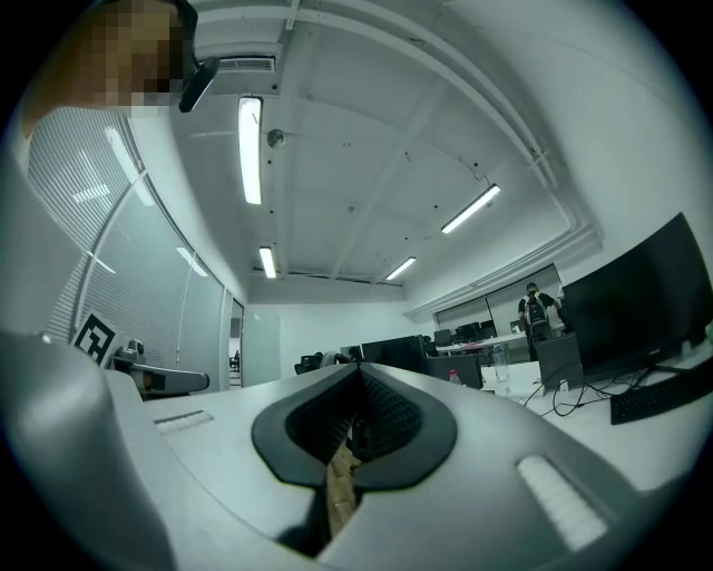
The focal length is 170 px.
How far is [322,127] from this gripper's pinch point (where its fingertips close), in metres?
2.510

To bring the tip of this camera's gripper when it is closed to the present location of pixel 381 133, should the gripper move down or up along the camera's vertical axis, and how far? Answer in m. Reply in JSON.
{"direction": "up", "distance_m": 1.981}

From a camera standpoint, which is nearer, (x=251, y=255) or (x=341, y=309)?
(x=251, y=255)

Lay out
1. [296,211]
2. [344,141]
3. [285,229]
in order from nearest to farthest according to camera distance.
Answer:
1. [344,141]
2. [296,211]
3. [285,229]

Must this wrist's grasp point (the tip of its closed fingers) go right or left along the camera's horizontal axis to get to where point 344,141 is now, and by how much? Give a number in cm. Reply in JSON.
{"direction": "left", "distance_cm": 17.5}

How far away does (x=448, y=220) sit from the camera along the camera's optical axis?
131.58 inches

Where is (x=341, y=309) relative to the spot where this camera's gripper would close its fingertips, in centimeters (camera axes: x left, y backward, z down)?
(52.0, -496.3, 76.5)

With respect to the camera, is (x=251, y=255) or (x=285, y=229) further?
(x=251, y=255)

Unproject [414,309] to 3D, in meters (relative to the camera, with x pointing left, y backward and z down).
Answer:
(-1.797, -5.169, 0.854)

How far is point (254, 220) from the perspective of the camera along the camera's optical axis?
297.2cm

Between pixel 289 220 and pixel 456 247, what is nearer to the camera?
pixel 289 220

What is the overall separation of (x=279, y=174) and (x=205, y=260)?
5.466 feet

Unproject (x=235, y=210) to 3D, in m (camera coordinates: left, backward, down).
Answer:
(2.377, -2.670, -1.401)

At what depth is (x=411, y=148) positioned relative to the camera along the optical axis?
1.936 meters

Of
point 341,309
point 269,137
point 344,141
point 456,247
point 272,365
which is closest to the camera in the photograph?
point 269,137

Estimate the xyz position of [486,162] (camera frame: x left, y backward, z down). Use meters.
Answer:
(-2.084, -1.991, -1.969)

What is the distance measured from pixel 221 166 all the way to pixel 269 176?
32.18 inches

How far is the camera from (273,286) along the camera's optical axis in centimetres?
459.1

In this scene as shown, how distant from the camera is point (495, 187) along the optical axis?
179.4cm

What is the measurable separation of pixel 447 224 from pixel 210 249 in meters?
3.918

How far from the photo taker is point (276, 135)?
1146 mm

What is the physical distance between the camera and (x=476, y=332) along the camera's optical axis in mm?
3630

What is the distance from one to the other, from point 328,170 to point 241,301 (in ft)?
11.397

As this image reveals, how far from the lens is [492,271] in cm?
286.0

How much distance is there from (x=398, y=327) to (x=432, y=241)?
299.9 cm

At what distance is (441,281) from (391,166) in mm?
3632

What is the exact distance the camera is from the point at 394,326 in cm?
547.0
